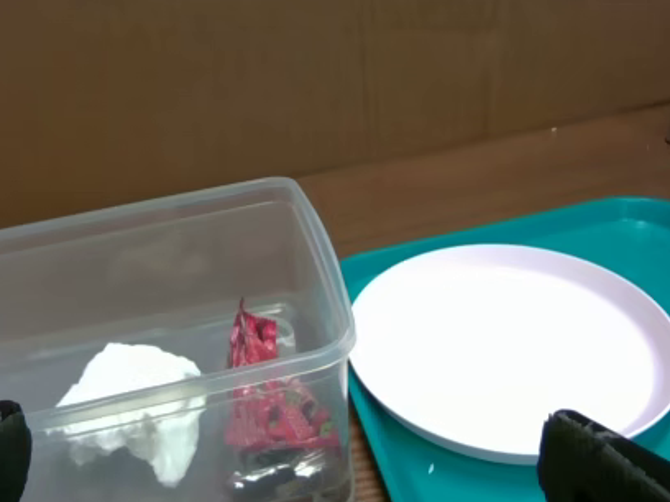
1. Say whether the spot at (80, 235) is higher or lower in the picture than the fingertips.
The spot at (80, 235) is higher in the picture.
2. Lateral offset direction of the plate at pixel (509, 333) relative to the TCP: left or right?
Confirmed: right.
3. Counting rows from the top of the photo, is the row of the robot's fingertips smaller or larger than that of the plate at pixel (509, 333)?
The row number is larger for the robot's fingertips.
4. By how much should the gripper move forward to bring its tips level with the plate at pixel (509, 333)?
20.7 centimetres forward.
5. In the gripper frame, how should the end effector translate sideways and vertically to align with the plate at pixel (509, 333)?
You'd move 14.2 centimetres right and 12.8 centimetres down.
